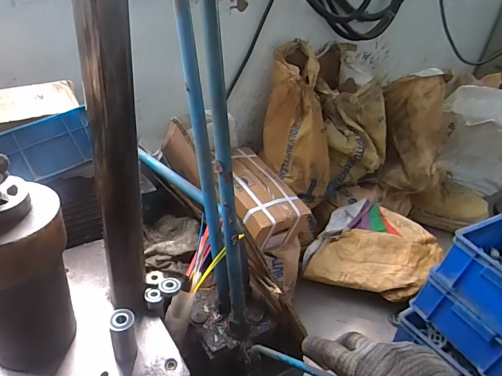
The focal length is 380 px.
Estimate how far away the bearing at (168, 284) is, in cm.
70.0
